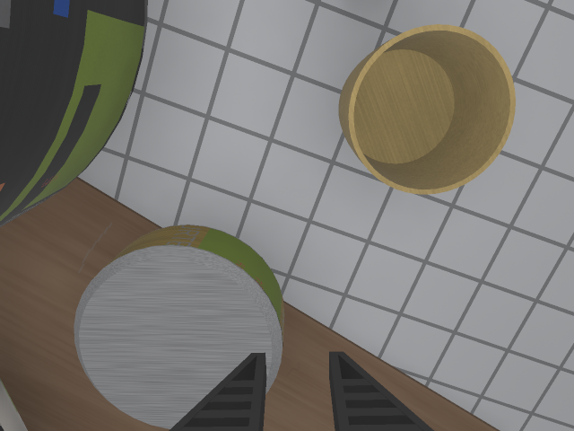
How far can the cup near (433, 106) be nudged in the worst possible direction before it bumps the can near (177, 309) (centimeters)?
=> 6.0 cm
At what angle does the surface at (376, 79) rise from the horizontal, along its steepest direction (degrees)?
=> 0 deg
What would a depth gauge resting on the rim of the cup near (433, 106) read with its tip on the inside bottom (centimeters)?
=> 4.4 cm
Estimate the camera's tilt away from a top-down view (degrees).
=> 16 deg
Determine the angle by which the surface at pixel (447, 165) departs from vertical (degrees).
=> 1 deg
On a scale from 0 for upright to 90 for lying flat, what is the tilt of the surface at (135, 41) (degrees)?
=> 4 deg
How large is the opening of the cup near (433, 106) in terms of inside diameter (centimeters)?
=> 4.6 cm
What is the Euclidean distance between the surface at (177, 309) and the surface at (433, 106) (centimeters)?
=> 12.8 cm
